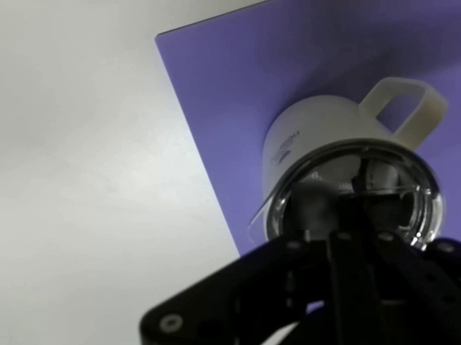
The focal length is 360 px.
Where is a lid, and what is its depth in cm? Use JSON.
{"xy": [377, 175], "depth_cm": 18.2}
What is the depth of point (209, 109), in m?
0.246
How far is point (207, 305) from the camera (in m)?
0.091
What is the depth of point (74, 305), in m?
0.305
